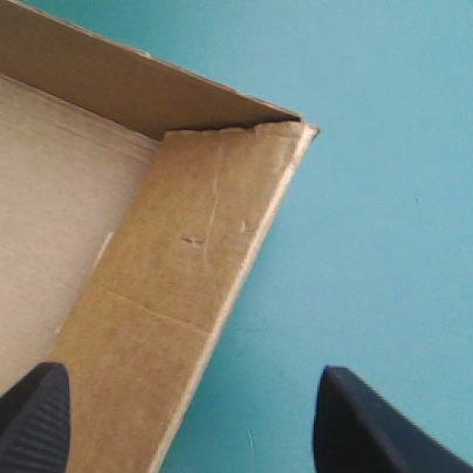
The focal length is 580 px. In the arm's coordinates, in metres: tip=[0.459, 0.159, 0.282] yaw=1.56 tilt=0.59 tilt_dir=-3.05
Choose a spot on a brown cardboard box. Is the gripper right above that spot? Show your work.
Brown cardboard box: pixel (38, 192)
Going straight down, the gripper lands at: (209, 396)
Offset right in the image ≈ -0.096 m
Offset up in the image ≈ 0.109 m
Image right, in the arm's axes = (cos(yaw), sin(yaw)) = (cos(1.56), sin(1.56)) = (0.011, 1.000)
Image up, in the arm's axes = (-sin(yaw), cos(yaw)) = (-1.000, 0.011)
Move = offset right · image right + offset up · image up = -0.096 · (0.011, 1.000) + 0.109 · (-1.000, 0.011) = (-0.110, -0.095) m
New position = tip + move = (0.459, 0.159) + (-0.110, -0.095) = (0.349, 0.064) m
Distance to move = √((-0.110)² + (-0.095)²) = 0.145 m
Lined up (within 0.02 m)? 0.145 ≥ 0.02, so no
